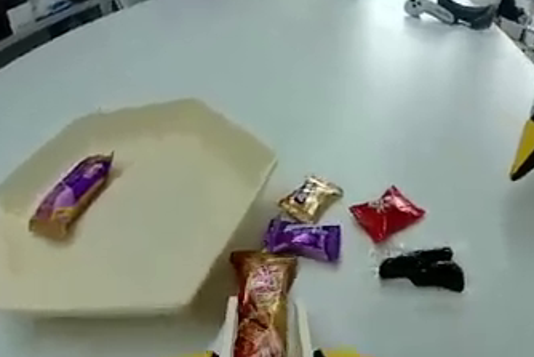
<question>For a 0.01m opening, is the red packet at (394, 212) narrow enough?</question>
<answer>No</answer>
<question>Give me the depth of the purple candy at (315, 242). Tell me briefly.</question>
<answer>Maybe 0.188m.</answer>
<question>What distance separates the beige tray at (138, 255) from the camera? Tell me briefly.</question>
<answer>The camera is 0.189m from the beige tray at (138, 255).</answer>
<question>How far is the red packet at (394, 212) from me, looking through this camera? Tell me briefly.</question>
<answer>0.204m or so.</answer>
